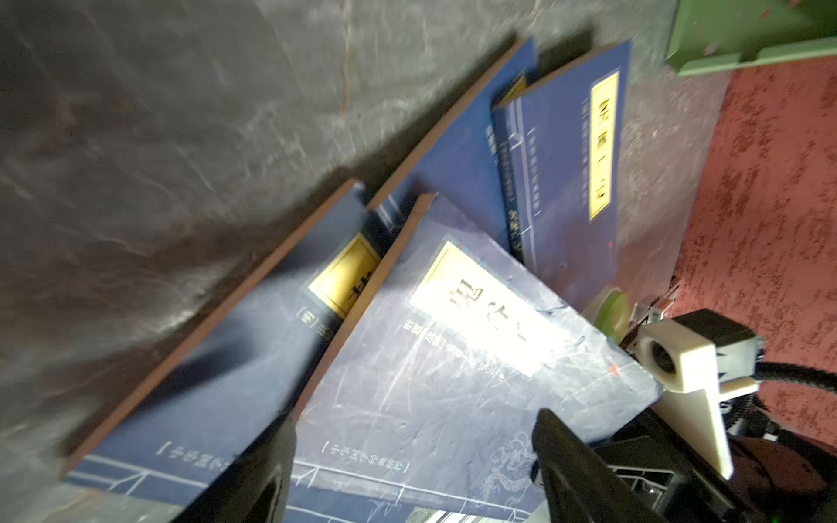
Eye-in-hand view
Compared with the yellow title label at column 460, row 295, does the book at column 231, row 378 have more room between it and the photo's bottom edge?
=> No.
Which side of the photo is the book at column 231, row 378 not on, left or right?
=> Right.
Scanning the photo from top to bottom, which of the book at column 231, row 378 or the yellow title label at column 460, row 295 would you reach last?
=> The book.
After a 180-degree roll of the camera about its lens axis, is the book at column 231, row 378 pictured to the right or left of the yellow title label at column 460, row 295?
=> Right.
